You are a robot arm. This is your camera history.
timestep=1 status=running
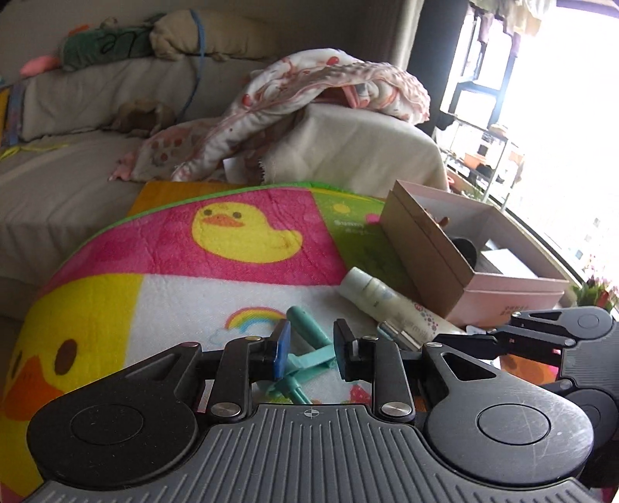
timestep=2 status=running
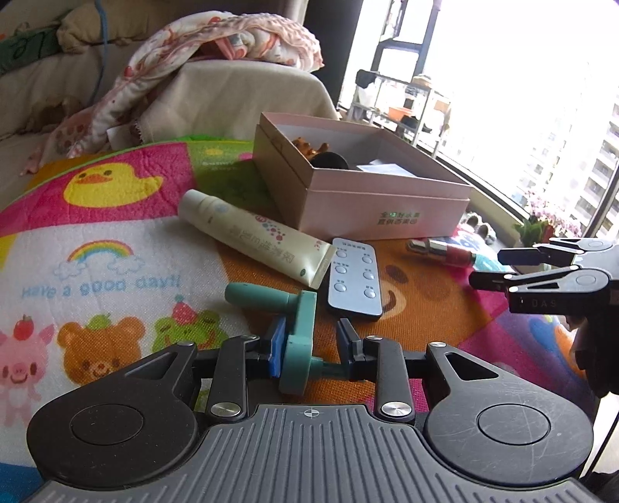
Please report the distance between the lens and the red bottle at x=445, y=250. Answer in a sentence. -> From the lens, the red bottle at x=445, y=250 is about 24.5 cm away.
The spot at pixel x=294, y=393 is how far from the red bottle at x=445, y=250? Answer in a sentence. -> The distance from the red bottle at x=445, y=250 to the spot at pixel x=294, y=393 is 19.5 cm.
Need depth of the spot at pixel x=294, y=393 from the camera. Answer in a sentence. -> The spot at pixel x=294, y=393 appears at a camera distance of 11.4 cm.
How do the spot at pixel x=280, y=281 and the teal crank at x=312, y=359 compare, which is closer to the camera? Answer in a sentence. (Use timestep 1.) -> Of the spot at pixel x=280, y=281 and the teal crank at x=312, y=359, the camera is closer to the teal crank at x=312, y=359.
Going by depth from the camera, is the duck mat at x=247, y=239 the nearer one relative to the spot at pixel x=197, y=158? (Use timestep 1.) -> yes
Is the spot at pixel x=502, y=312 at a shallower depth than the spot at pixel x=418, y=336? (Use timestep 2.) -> no
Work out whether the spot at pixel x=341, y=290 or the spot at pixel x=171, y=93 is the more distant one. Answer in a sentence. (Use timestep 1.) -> Between the spot at pixel x=341, y=290 and the spot at pixel x=171, y=93, the one lying at greater depth is the spot at pixel x=171, y=93.
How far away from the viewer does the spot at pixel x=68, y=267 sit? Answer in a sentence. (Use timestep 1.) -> The z-distance from the camera to the spot at pixel x=68, y=267 is 21.4 cm.
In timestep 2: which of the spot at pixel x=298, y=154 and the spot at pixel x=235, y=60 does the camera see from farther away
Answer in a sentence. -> Of the spot at pixel x=298, y=154 and the spot at pixel x=235, y=60, the one farther from the camera is the spot at pixel x=235, y=60.
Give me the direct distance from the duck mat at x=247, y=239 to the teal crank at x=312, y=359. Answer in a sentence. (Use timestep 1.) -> The distance separating the duck mat at x=247, y=239 and the teal crank at x=312, y=359 is roughly 16.1 cm.
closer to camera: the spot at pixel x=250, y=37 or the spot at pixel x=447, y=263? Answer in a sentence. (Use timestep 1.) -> Of the spot at pixel x=250, y=37 and the spot at pixel x=447, y=263, the lower depth value goes to the spot at pixel x=447, y=263.
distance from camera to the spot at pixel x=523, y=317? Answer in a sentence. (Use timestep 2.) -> The camera is separated from the spot at pixel x=523, y=317 by 21.7 cm.
